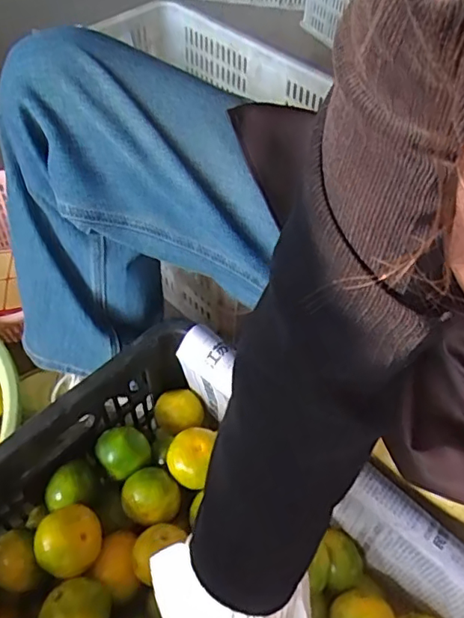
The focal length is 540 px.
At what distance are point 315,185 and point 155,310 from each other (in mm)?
396

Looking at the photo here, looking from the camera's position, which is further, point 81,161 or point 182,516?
point 182,516

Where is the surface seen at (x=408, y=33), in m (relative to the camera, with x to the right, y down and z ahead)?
(0.068, -0.106, 0.200)

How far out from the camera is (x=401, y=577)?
51.0 centimetres

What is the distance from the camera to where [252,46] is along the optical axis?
34.68 inches

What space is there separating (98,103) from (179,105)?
0.206 feet

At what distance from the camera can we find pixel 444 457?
36.4cm

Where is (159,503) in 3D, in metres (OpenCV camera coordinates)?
(-0.068, 0.181, 0.518)

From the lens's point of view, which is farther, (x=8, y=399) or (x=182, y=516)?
(x=8, y=399)

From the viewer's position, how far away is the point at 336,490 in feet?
1.057

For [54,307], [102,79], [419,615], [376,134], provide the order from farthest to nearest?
1. [54,307]
2. [419,615]
3. [102,79]
4. [376,134]

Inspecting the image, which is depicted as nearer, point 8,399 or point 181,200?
point 181,200

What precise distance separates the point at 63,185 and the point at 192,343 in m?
0.203

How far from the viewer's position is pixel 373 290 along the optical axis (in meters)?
0.258

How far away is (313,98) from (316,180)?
659 millimetres

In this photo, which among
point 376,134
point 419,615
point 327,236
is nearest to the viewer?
point 376,134

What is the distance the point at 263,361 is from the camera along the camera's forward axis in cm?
31.1

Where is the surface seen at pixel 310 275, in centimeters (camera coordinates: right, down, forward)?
(4.2, -1.8, 28.5)

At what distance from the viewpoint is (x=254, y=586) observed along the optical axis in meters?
0.331

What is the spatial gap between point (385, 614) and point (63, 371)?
428 mm

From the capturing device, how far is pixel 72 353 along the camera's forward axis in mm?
642

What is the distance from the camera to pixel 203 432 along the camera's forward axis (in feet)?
1.779

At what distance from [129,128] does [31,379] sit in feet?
1.459
